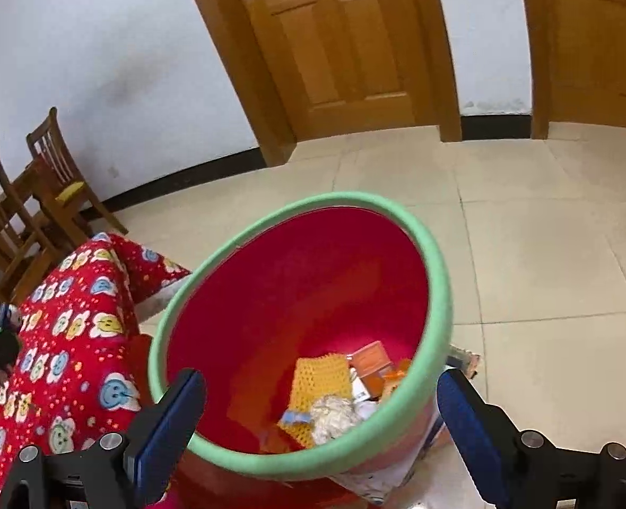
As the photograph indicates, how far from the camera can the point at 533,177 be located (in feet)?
3.415

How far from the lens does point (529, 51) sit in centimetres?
95.0

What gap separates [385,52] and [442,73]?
13.06 inches

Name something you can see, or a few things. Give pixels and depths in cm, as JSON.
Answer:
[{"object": "red bin", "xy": [437, 259], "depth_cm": 20.6}]

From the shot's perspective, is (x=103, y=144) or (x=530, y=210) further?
(x=103, y=144)

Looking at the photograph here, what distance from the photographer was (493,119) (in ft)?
4.037

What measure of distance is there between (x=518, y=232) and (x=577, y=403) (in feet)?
1.845

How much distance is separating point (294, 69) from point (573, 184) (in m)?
1.387

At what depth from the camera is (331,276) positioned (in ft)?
1.193

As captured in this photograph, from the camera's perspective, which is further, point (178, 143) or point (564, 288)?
point (178, 143)

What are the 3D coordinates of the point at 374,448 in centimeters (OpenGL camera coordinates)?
(3.5, -11.0, -16.2)

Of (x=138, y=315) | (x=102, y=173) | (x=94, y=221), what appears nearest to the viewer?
(x=138, y=315)

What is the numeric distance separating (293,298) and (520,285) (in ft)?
2.278

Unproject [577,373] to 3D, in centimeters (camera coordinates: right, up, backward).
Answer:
(61.0, -25.9, -53.2)

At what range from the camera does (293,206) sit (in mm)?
320

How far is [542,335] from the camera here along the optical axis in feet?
2.089

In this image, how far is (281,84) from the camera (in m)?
1.573

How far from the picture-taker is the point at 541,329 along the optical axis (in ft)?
2.124
